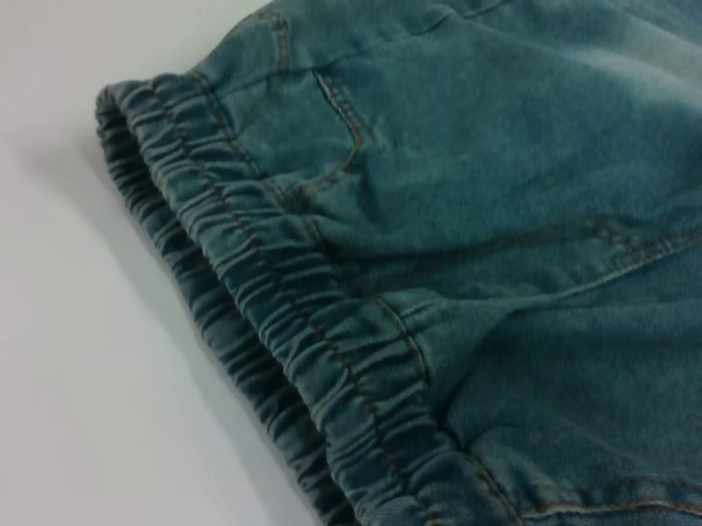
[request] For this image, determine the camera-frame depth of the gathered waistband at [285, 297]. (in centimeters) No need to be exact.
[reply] 23
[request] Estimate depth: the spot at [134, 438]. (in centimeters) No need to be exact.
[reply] 21
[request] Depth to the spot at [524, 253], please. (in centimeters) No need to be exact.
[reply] 28
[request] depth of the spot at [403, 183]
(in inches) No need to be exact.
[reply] 11
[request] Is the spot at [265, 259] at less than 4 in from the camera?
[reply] No
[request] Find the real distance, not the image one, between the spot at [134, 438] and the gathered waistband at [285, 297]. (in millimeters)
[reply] 67
